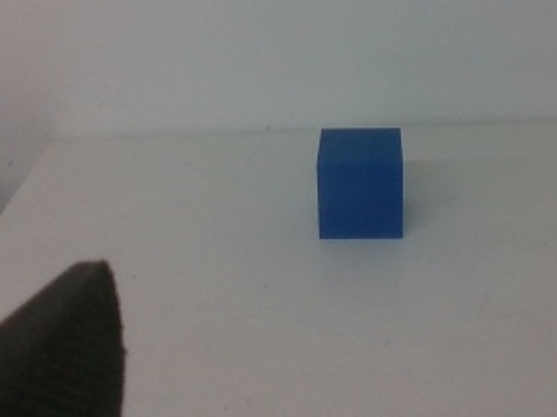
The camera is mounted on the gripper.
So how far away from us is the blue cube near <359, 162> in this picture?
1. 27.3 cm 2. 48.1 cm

2. 48.1 cm

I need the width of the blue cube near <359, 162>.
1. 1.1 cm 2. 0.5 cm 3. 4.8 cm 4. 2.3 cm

3. 4.8 cm

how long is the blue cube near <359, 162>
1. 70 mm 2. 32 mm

1. 70 mm

